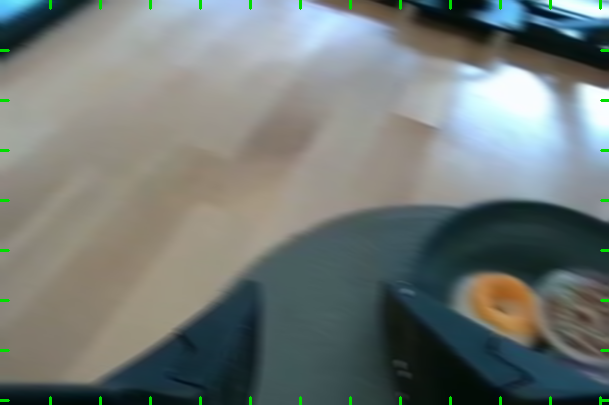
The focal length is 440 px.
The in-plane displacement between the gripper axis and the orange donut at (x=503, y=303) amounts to 0.119 metres to the right and 0.073 metres down.
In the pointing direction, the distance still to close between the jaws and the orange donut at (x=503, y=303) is 0.127 metres.
